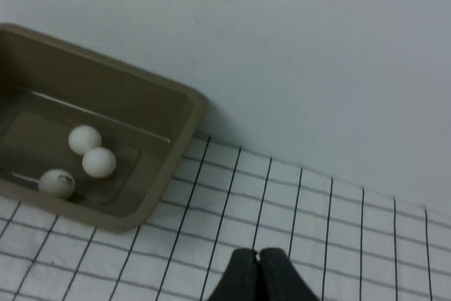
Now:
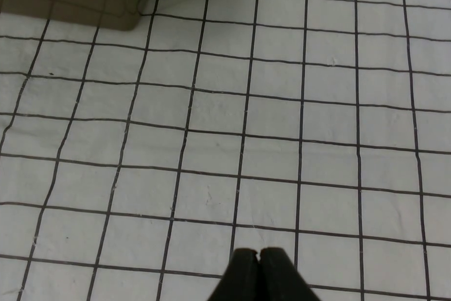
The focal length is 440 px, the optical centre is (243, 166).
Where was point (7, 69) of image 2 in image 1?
[18, 253]
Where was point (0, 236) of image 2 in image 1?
out of view
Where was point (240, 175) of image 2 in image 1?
out of view
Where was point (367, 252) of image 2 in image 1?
out of view
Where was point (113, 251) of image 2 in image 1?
out of view
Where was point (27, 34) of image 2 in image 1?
[39, 225]
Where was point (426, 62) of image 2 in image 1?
[334, 293]
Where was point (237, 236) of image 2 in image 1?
out of view
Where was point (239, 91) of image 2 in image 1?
[194, 298]
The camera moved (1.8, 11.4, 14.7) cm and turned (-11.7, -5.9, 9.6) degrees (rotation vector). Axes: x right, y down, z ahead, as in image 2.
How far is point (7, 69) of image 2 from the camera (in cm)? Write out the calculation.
Same point in image 1: (18, 253)
Lens distortion: small
With the camera's turn undone = (18, 253) rotated by (11.7, 5.9, -9.6) degrees = (86, 191)
Parallax in y = 191 - 69 = 122 px
Pixels from centre = 191 - 166 = 25 px
Depth = (focal length · move down - pixels from centre · move ahead) / parallax = (440 · 11.4 - 25 · 14.7) / 122 = (5016 - 367.5) / 122 = 4648.5 / 122 = 38.1 cm
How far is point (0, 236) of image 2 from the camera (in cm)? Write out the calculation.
Same point in image 1: out of view, so can't triangulate
Estimated depth ≈ 32.6 cm
